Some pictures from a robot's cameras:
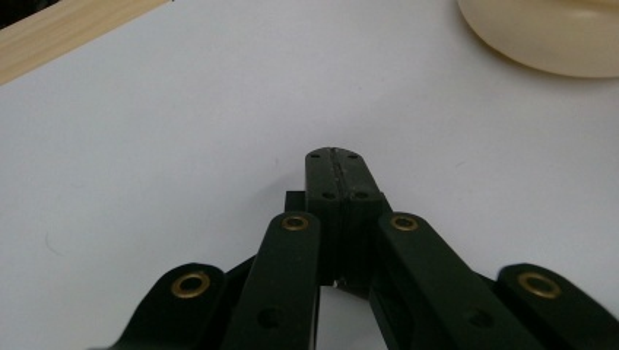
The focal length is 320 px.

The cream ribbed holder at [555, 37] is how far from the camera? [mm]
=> 115 mm
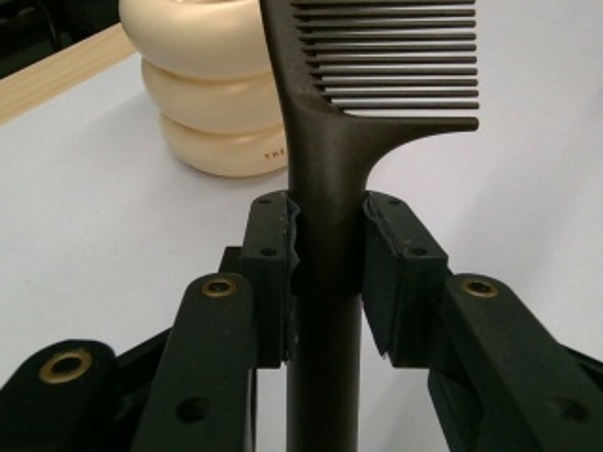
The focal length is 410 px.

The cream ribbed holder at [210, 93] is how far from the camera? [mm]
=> 193 mm
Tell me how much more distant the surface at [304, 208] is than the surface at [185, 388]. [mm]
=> 46 mm
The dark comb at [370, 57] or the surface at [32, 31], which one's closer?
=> The dark comb at [370, 57]
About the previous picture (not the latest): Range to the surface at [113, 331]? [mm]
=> 112 mm
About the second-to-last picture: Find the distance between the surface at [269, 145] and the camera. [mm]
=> 136 mm
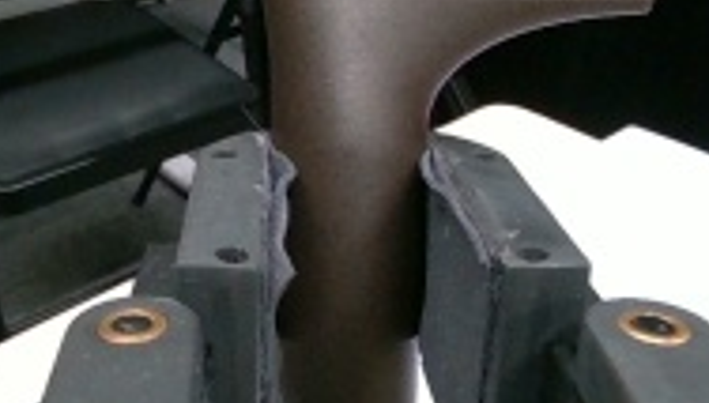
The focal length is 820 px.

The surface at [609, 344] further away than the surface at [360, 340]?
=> No
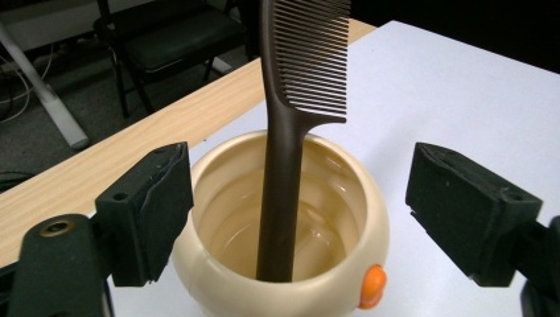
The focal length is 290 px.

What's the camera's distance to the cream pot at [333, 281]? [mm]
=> 106 mm
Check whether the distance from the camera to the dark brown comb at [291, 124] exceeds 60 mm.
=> Yes
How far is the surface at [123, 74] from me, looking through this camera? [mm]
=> 1296 mm
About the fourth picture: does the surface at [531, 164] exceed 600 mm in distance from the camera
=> No
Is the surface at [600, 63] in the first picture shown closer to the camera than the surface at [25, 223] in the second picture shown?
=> Yes
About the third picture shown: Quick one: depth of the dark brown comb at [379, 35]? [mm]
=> 96 mm
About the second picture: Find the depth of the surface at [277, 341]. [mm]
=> 79 mm
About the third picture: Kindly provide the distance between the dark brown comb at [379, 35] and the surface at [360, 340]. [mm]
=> 37 mm
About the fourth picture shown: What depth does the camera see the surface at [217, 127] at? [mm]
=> 329 mm
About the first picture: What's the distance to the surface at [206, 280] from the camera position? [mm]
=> 61 mm
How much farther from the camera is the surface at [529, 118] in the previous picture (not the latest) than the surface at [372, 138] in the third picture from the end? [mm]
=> 481 mm
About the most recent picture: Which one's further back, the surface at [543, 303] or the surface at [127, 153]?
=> The surface at [127, 153]
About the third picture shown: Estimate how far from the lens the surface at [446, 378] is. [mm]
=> 92 mm
